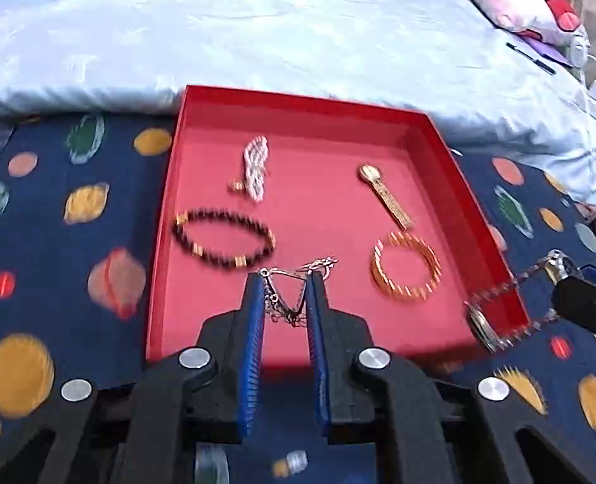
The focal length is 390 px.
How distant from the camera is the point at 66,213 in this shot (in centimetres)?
26.3

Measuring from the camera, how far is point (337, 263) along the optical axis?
11.55 inches

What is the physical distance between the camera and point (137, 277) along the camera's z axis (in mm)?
249

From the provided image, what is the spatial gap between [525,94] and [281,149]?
18.35 inches

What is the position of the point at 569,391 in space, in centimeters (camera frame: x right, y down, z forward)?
(23.2, 13.9, 25.9)

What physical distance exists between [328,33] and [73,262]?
421mm

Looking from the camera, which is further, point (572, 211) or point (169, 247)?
point (572, 211)

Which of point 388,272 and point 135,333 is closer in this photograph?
point 135,333

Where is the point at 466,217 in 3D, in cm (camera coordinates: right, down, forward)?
(14.2, -1.7, 30.6)

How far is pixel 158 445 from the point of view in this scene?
0.054m

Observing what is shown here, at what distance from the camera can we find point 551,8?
73.8cm

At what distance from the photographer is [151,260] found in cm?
26.0

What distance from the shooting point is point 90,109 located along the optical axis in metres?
0.316

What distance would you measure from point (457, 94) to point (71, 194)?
1.498 feet

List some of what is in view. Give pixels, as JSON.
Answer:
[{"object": "silver chain", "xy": [291, 301]}]

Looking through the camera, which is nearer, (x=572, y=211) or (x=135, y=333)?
(x=135, y=333)

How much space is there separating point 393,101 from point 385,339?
0.849 ft

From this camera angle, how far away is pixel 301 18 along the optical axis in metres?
0.477
